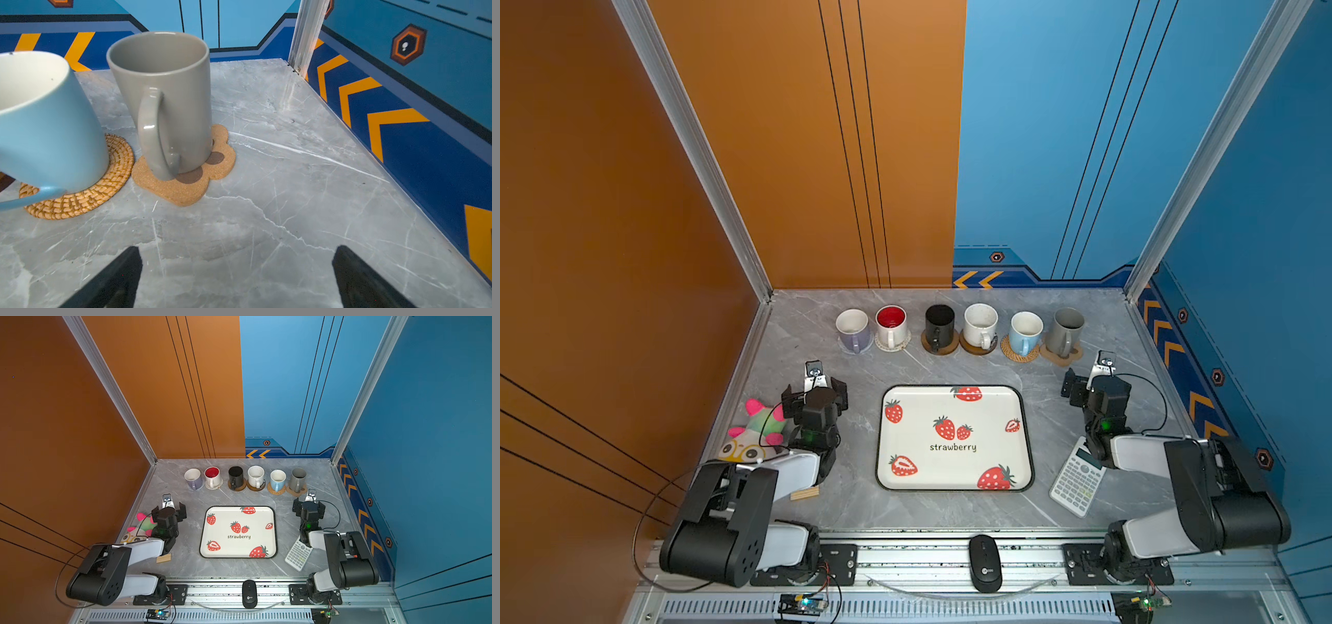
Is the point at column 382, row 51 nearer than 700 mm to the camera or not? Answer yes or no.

Yes.

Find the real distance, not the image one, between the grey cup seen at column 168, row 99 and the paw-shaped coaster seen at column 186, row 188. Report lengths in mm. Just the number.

97

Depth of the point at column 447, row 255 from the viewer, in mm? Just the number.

197

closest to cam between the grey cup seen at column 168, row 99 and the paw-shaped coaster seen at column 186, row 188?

grey cup

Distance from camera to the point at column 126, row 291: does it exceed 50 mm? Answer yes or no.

Yes.

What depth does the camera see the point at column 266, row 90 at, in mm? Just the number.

354

